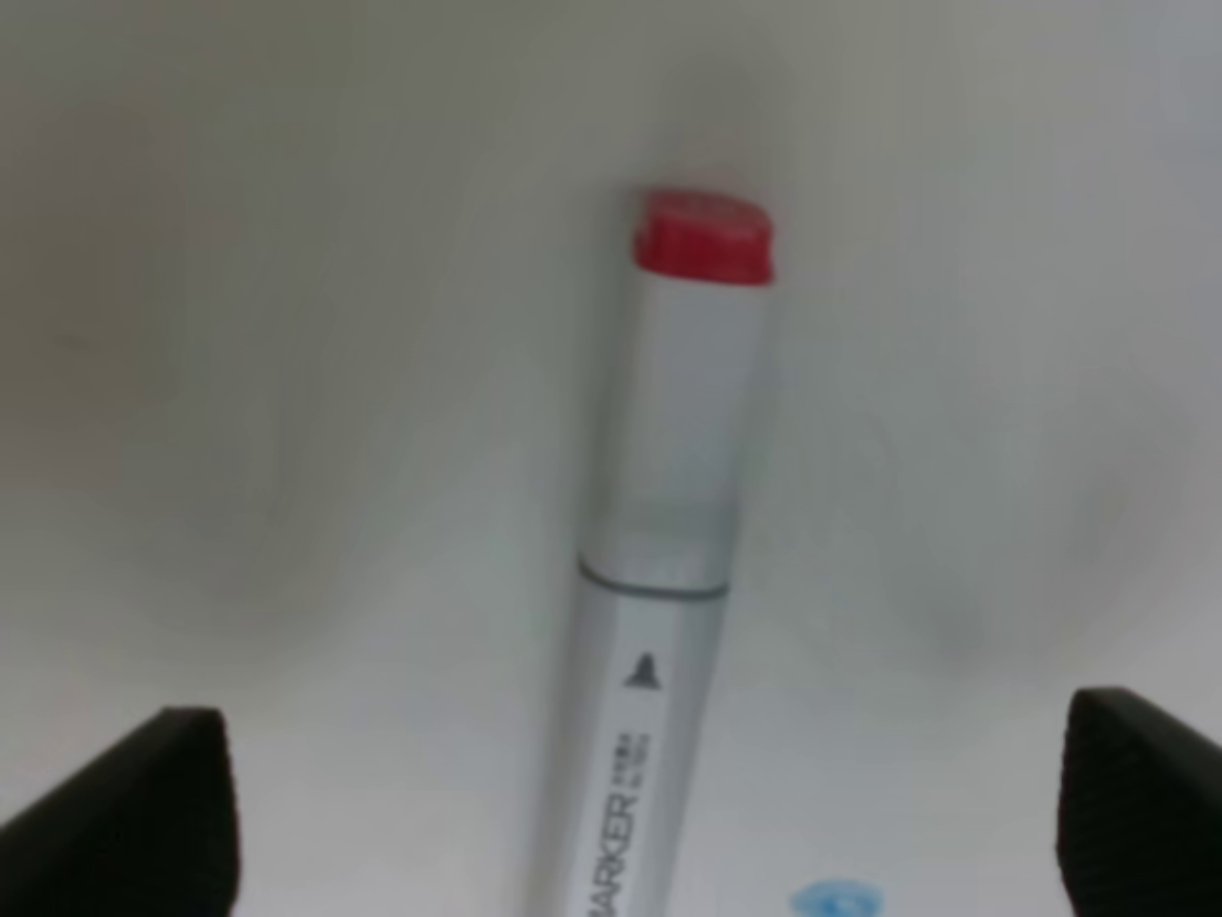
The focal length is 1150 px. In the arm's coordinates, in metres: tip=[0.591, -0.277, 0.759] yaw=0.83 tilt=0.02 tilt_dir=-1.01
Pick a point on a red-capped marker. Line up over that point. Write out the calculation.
Red-capped marker: at (659, 575)
Spot straight below the gripper: (651, 684)
Offset right in the picture ≈ 0.001 m
Offset up in the picture ≈ 0.013 m
Picture right, in the arm's axes = (cos(yaw), sin(yaw)) = (cos(0.83), sin(0.83)) = (0.675, 0.738)
Picture up, in the arm's axes = (-sin(yaw), cos(yaw)) = (-0.738, 0.675)
Move = offset right × picture right + offset up × picture up = 0.001 × (0.675, 0.738) + 0.013 × (-0.738, 0.675) = (-0.009, 0.010) m
Target = tip + move = (0.591, -0.277) + (-0.009, 0.010) = (0.582, -0.267) m
Distance to move = √((-0.009)² + 0.010²) = 0.013 m
Lined up to begin with (within 0.02 m)? 0.013 < 0.02, so yes
